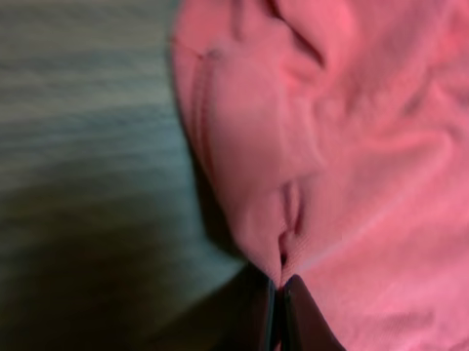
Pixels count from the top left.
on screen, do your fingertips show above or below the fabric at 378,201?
The fingertips appear below the fabric at 378,201 in the picture.
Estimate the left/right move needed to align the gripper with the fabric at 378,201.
Just about 3.7 cm to the right.
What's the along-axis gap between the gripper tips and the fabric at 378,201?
Still 3.0 cm.
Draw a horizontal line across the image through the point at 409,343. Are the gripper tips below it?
No.
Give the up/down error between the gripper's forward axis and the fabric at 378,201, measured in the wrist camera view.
Moving 1.3 cm up aligns it.
